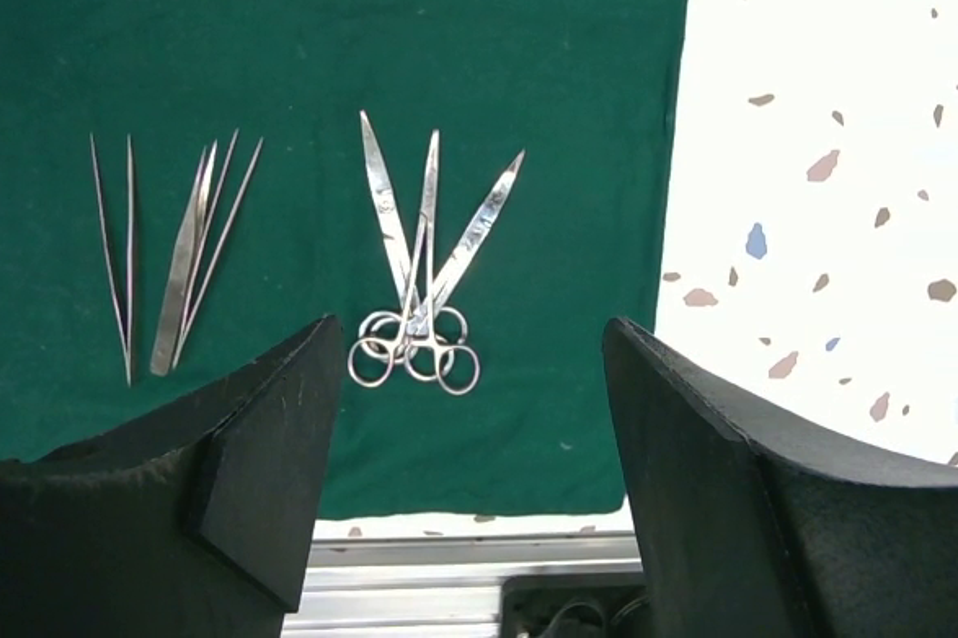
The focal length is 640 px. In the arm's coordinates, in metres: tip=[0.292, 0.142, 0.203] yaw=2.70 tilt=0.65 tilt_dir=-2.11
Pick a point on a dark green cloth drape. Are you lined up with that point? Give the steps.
Dark green cloth drape: at (177, 0)
Where the gripper would land if lowered straight down: (449, 207)
Gap right in the picture: about -0.125 m
Gap up in the picture: about 0.100 m
Picture right, in the arm's axes = (cos(yaw), sin(yaw)) = (cos(2.70), sin(2.70)) = (-0.904, 0.427)
Picture up, in the arm's axes = (-sin(yaw), cos(yaw)) = (-0.427, -0.904)
Move = gap right * picture right + gap up * picture up = -0.125 * (-0.904, 0.427) + 0.100 * (-0.427, -0.904) = (0.070, -0.144) m
Target = tip + move = (0.292, 0.142) + (0.070, -0.144) = (0.362, -0.002) m
Length of the move = sqrt(0.070^2 + (-0.144)^2) = 0.160 m
Lined up (within 0.02 m)? 0.160 >= 0.02, so no
